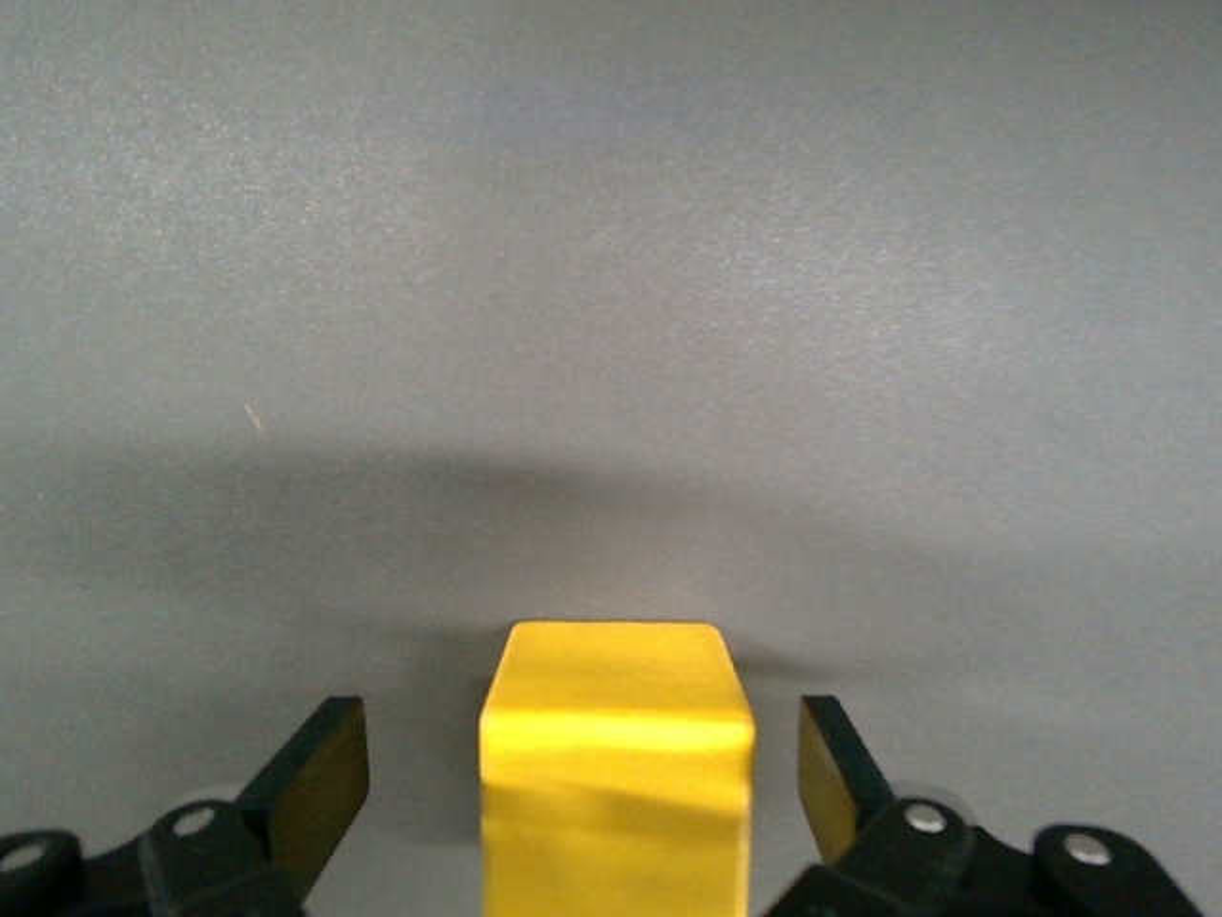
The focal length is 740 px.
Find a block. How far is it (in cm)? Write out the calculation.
Position in the image: (617, 726)
Endpoints: (482, 768), (749, 768)
Apparent size = 749 − 482 = 267 px
Physical size ≈ 4.6 cm
Distance = focal length × physical size ÷ apparent size = 740 × 4.6 ÷ 267 = 12.7 cm
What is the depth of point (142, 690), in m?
0.174
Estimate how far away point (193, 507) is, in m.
0.170
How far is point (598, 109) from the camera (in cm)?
16.3
